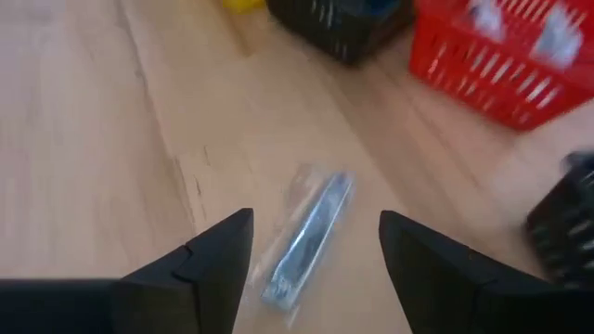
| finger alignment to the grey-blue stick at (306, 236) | Left: 0.5 centimetres and down: 2.7 centimetres. |
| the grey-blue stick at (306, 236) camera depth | 14.8 centimetres. |
